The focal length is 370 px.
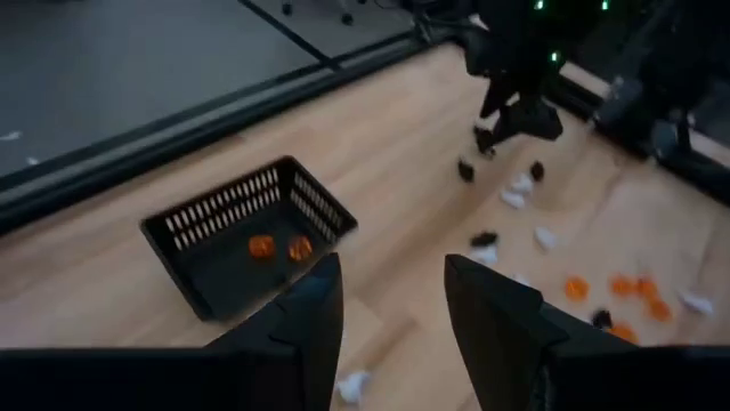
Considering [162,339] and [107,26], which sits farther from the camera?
[107,26]

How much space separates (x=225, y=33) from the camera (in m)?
2.15

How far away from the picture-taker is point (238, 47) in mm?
2088

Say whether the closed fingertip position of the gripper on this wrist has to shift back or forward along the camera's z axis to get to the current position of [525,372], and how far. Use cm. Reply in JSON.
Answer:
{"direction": "back", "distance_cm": 4.5}

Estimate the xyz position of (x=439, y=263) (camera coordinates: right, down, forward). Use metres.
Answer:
(0.079, 0.059, 0.404)

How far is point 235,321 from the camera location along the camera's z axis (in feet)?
1.06

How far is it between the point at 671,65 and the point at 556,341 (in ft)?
2.16

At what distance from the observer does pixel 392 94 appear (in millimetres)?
590

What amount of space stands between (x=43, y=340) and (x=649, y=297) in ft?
1.97

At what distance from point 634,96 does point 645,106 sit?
0.98 inches

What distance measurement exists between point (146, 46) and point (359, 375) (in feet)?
7.33

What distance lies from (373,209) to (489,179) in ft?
0.59

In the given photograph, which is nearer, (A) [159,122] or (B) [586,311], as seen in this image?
(B) [586,311]

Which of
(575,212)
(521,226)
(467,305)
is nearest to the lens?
(467,305)

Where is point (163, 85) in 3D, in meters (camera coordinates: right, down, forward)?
(-0.985, -0.599, 1.771)

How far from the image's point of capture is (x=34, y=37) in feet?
5.93

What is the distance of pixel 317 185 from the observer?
1.213 feet

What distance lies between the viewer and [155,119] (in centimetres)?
161.8

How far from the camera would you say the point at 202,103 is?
1.74 meters

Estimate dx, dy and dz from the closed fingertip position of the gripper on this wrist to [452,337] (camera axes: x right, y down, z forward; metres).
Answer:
(0.071, 0.104, 0.243)

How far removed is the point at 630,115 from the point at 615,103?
0.139 ft

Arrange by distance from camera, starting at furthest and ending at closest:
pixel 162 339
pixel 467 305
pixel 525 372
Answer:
pixel 162 339 > pixel 467 305 > pixel 525 372

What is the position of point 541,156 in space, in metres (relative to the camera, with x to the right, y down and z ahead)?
(0.265, -0.079, 0.560)

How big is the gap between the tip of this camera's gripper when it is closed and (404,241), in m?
0.31

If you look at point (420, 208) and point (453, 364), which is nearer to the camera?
point (453, 364)

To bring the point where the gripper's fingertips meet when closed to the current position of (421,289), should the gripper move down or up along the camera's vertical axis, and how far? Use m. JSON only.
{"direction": "down", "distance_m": 0.063}

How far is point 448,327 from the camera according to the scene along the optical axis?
359mm
